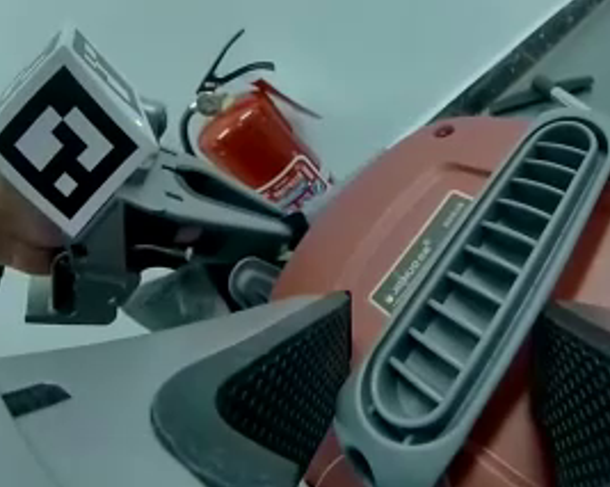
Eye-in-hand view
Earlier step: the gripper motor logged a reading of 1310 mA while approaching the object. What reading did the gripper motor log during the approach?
The gripper motor logged 1310 mA.
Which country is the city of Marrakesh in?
Morocco
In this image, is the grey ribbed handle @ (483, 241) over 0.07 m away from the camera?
yes
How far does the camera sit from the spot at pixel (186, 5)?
0.468 m
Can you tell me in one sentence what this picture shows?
A close-up view from a gripper shows its dark textured fingers around a red object with a grey ribbed handle, with a fire extinguisher and a cube bearing a black-and-white marker behind it.
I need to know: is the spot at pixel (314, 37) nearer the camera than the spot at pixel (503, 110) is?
yes
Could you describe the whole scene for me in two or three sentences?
Two dark, textured gripper fingers reach in from the bottom, on either side of a grey ribbed handle on a rounded red object. Behind it, a red fire extinguisher with a black handle is in view against a pale surface. On the left, a white cube with a black-and-white square marker sits beside some grey mechanical parts.
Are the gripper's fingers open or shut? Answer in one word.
Open
